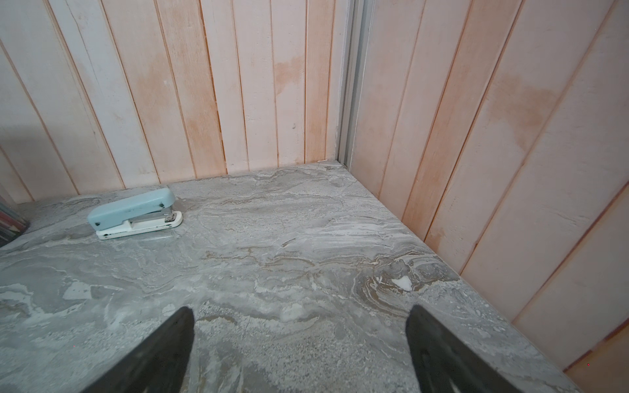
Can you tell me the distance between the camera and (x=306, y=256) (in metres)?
0.285

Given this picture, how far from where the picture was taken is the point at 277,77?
0.451 metres

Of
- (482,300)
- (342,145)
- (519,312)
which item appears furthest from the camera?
(342,145)

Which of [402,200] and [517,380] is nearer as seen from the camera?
[517,380]

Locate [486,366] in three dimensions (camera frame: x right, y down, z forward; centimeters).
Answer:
(5.3, 4.6, 6.2)

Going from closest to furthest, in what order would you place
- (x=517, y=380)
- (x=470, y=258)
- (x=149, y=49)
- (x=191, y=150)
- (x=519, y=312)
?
(x=517, y=380) → (x=519, y=312) → (x=470, y=258) → (x=149, y=49) → (x=191, y=150)

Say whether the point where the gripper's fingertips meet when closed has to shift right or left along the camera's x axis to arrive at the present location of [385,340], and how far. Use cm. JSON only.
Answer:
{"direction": "right", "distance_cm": 8.1}

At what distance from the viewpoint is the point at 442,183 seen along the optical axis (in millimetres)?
333

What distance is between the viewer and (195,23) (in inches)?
14.78

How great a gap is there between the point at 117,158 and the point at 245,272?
0.364 m

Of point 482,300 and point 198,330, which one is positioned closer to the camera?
point 198,330

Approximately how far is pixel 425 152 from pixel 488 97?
0.106 m

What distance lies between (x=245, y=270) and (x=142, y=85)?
1.190 ft

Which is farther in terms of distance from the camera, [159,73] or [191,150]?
[191,150]

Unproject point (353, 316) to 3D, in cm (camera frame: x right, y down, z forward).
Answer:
(5.5, 11.7, 22.2)

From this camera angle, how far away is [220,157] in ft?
1.593

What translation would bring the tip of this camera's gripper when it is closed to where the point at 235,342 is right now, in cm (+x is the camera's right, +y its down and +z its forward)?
(-5.7, 7.8, 10.7)

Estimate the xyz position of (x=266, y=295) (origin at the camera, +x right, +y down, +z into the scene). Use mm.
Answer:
(-36, 105, 239)

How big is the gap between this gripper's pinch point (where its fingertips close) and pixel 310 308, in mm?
147

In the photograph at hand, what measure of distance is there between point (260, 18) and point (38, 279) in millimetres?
475

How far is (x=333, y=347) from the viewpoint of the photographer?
19.9cm

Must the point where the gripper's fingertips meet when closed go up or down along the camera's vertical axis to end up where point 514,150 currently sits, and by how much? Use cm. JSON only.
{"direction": "up", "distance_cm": 9.4}

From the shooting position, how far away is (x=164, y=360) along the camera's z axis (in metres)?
0.073

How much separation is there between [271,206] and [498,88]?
1.085 ft

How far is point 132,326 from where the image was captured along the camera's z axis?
211mm

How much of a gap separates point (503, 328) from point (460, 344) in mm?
222

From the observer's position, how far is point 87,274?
258mm
